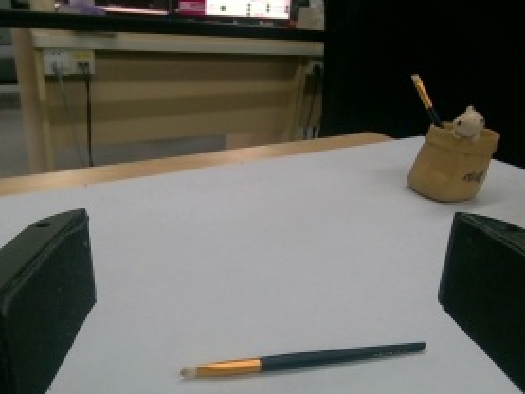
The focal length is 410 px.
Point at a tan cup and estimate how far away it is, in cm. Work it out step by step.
Pixel: (452, 160)
Opposite edges: (421, 146), (485, 175)
Size in the image = √((485 − 421)² + (175 − 146)²) = 70 px
Real size ≈ 7.7 cm
Distance from the camera = focal length × real size / size in the image = 410 × 7.7 / 70 = 45.1 cm
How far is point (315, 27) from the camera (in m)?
1.915
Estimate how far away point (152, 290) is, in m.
0.288
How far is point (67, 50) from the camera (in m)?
1.418
